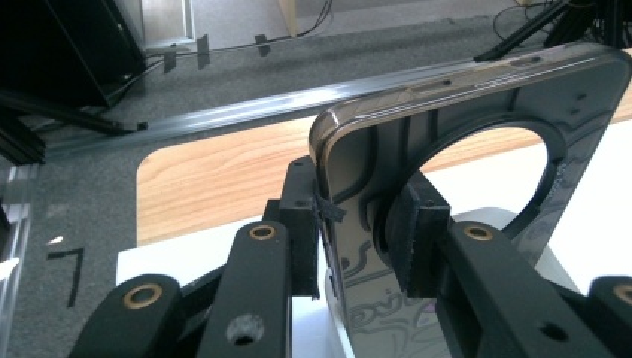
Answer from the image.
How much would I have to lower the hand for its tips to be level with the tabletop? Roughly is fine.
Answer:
13 cm
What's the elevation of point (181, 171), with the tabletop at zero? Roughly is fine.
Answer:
0 cm
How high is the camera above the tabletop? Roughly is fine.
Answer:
23 cm
